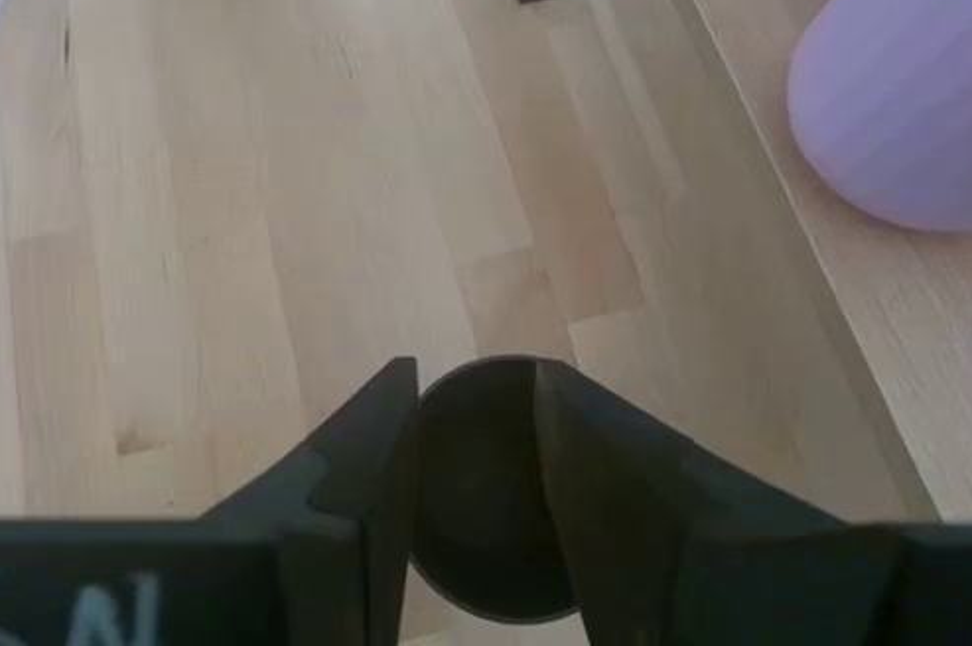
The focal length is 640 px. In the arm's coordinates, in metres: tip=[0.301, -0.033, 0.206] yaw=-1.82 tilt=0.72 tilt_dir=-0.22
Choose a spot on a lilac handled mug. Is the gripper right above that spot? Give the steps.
Lilac handled mug: at (923, 73)
Where the gripper would land: (470, 457)
Gap right in the picture ≈ 0.101 m
Gap up in the picture ≈ 0.075 m
Picture right, in the arm's axes = (cos(yaw), sin(yaw)) = (cos(-1.82), sin(-1.82)) = (-0.247, -0.969)
Picture up, in the arm's axes = (-sin(yaw), cos(yaw)) = (0.969, -0.247)
Move = gap right * picture right + gap up * picture up = 0.101 * (-0.247, -0.969) + 0.075 * (0.969, -0.247) = (0.048, -0.116) m
Goal = tip + move = (0.301, -0.033) + (0.048, -0.116) = (0.349, -0.149) m
Distance to move = sqrt(0.048^2 + (-0.116)^2) = 0.126 m
Lined up (within 0.02 m)? 0.126 >= 0.02, so no
